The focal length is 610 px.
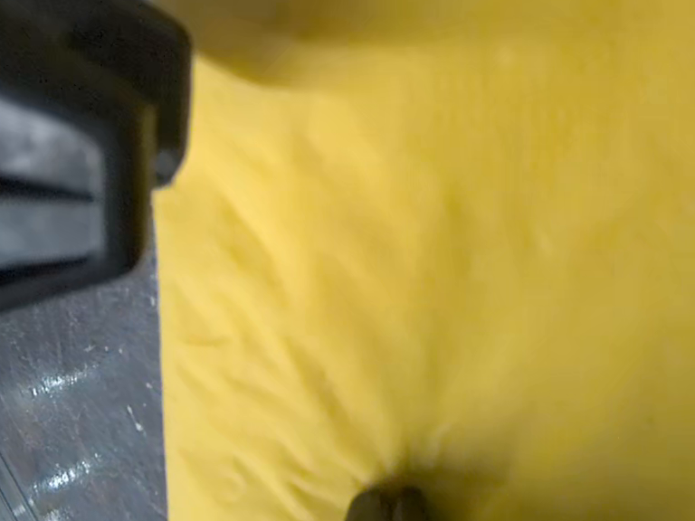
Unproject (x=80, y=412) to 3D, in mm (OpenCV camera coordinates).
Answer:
(-86, 45, 213)

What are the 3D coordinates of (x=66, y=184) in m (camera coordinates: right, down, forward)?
(-0.021, -0.006, 0.047)

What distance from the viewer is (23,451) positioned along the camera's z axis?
28.5cm

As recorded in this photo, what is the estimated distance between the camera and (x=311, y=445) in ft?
0.344

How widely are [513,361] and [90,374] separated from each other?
0.524ft

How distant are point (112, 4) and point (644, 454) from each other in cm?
6.7

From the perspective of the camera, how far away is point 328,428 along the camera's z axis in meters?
0.101

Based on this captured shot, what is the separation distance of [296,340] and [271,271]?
0.011m

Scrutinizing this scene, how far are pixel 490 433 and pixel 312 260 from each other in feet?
0.111

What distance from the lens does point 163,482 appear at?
6.90 inches

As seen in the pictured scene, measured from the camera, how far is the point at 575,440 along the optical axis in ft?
0.229

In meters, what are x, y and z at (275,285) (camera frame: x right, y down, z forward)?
(-0.011, 0.003, 0.100)

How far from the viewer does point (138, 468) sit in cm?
18.6

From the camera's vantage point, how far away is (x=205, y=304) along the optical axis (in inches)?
4.56

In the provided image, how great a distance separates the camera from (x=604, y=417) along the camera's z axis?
0.067m

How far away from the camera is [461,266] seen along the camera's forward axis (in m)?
0.074
